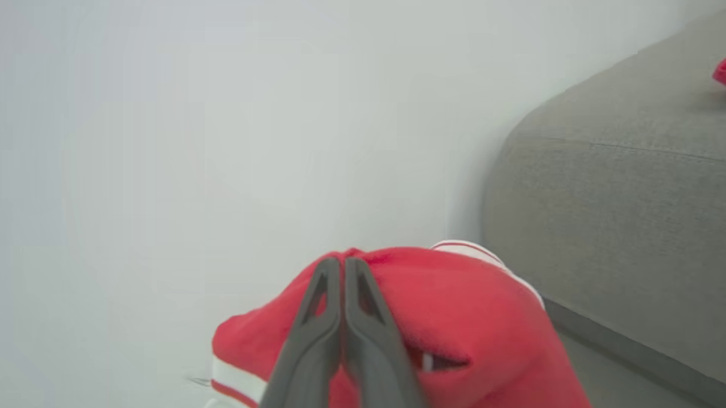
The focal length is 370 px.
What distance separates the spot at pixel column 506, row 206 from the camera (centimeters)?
49.6 cm
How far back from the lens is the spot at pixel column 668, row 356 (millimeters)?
386 mm
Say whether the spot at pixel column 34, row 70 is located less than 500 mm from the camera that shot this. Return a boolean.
True
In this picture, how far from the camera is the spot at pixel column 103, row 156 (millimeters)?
302 mm
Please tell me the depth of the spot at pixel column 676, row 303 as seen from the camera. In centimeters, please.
35.0 cm
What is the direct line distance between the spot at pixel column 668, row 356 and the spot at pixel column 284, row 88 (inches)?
19.4 in
